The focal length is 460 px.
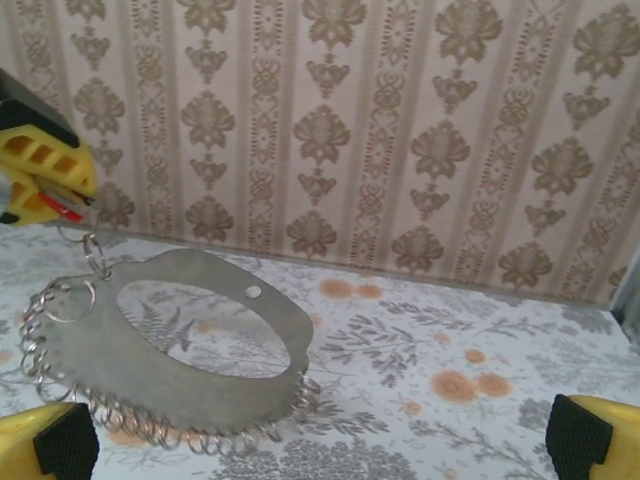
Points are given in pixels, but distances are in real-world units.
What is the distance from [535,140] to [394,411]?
1.124 feet

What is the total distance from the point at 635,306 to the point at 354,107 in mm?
430

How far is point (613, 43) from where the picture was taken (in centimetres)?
47.2

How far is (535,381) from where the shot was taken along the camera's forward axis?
0.454 metres

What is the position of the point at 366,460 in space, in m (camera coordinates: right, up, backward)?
(0.037, -0.174, -0.361)

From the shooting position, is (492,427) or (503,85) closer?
(492,427)

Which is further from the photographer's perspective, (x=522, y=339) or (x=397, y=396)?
(x=522, y=339)

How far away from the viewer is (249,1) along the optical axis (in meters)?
0.499

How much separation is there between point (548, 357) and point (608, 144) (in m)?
0.249

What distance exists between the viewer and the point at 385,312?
1.734ft

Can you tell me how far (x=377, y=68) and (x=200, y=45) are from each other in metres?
0.203

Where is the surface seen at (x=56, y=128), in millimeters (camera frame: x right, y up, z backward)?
(-114, 48, -198)

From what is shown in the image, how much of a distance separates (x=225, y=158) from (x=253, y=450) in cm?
36.0

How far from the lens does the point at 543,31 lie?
47.5 cm

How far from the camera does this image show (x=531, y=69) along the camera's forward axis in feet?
1.618

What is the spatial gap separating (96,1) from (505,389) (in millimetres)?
603

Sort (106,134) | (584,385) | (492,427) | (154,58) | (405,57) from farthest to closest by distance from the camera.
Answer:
(106,134) > (154,58) > (405,57) > (584,385) > (492,427)

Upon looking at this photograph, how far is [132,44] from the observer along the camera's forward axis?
537 millimetres

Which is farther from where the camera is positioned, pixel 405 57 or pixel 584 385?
pixel 405 57

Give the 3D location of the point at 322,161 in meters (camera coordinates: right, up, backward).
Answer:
(0.004, 0.096, -0.573)

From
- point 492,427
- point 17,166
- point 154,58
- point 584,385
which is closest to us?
point 17,166

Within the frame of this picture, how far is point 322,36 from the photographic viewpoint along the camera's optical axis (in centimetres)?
50.6

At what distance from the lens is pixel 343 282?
0.571 metres
